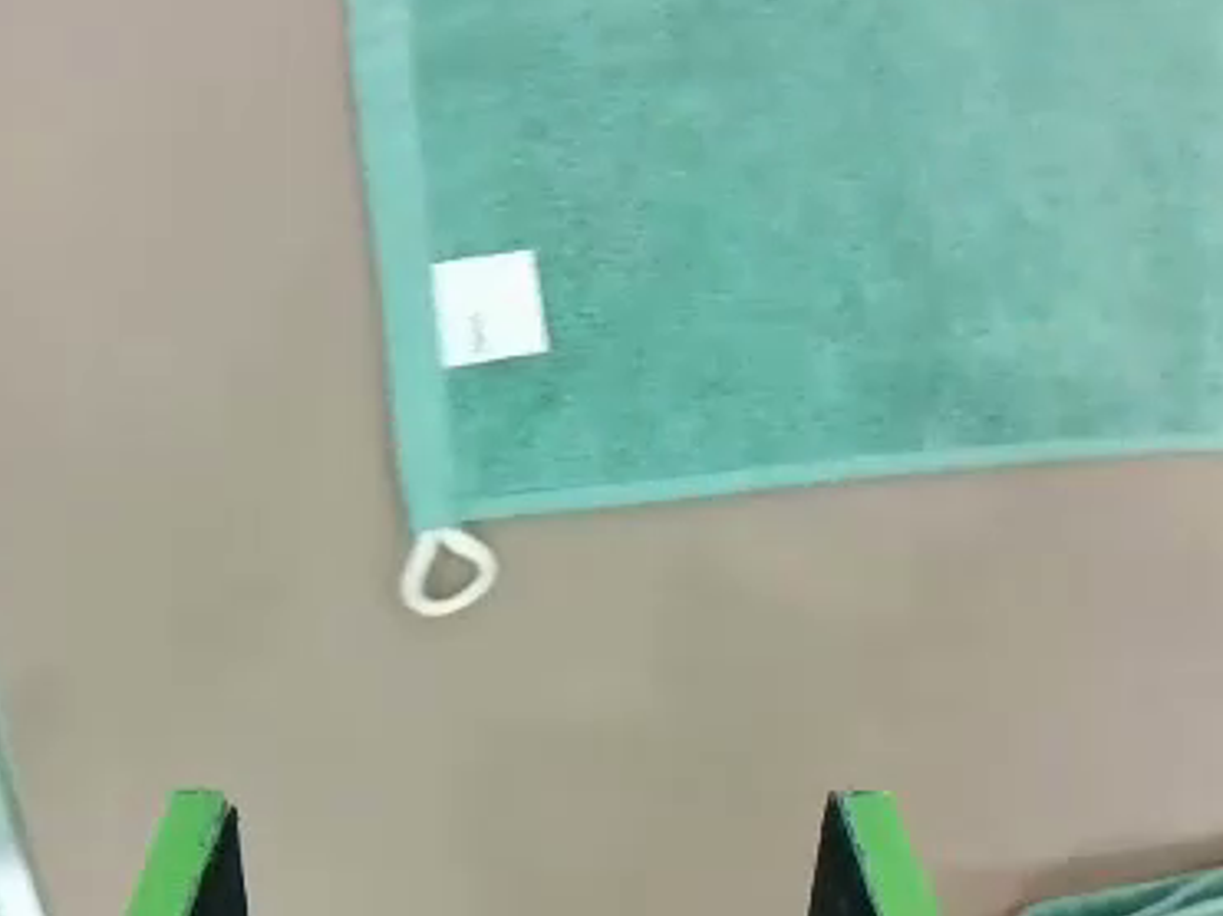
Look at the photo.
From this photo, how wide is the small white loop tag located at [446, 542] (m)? 0.03m
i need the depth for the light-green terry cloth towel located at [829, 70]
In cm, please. 34cm
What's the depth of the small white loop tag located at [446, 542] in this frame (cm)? 38cm
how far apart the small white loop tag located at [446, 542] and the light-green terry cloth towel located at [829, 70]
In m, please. 0.19m
